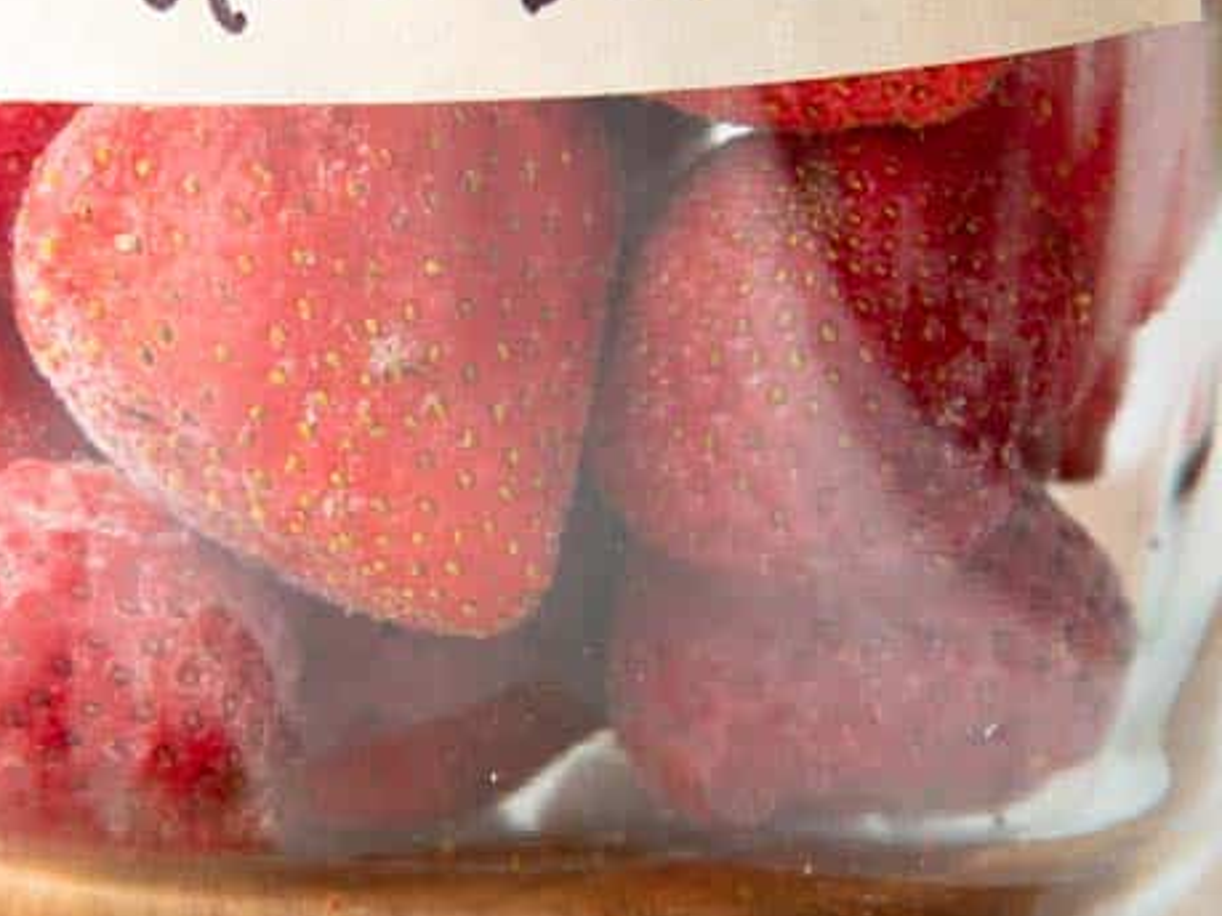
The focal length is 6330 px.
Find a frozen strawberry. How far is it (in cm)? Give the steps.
Position in the image: (336, 334)
Edge pixels: (30, 206), (579, 435)
Span in the image = sqrt((579 - 30)^2 + (435 - 206)^2) = 595 px
Actual span: about 3.6 cm
Depth = focal length * actual span / span in the image = 6330 * 3.6 / 595 = 38.3 cm
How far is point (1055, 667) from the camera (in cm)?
40.7
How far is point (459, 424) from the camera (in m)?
0.385
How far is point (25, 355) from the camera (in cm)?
40.2
